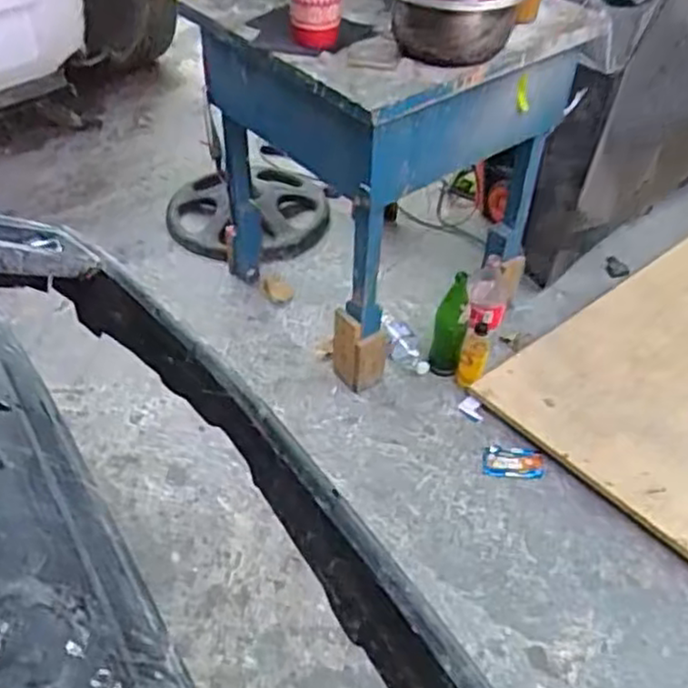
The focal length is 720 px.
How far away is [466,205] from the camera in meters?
2.400

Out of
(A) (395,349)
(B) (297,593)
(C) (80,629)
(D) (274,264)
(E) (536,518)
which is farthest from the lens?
(D) (274,264)

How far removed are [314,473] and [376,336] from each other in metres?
1.034

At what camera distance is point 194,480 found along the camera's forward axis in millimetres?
1540

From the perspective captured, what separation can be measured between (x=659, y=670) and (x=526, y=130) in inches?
42.18

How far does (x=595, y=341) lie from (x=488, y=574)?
702 millimetres

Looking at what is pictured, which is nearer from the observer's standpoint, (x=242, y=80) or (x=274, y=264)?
(x=242, y=80)

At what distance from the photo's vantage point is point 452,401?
1720mm

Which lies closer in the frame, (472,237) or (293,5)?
(293,5)

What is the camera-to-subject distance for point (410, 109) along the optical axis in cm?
122.8

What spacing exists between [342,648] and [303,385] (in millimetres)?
649

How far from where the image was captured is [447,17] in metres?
1.193

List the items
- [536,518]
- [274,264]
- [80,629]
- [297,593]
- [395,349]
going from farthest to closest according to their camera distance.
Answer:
[274,264]
[395,349]
[536,518]
[297,593]
[80,629]

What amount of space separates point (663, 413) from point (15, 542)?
5.072 ft

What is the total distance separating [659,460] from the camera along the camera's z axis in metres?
1.561

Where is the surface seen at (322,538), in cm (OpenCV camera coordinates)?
(-2.2, 19.0, 70.3)

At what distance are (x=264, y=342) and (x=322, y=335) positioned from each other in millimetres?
161

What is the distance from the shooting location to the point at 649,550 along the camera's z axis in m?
1.447

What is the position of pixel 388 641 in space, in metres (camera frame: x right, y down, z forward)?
(0.040, 0.267, 0.651)

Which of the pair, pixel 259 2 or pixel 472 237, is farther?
pixel 472 237

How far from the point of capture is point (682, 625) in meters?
1.372

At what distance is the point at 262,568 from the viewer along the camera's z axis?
1404 mm

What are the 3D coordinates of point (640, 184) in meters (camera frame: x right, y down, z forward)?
(0.956, -0.514, 2.402)
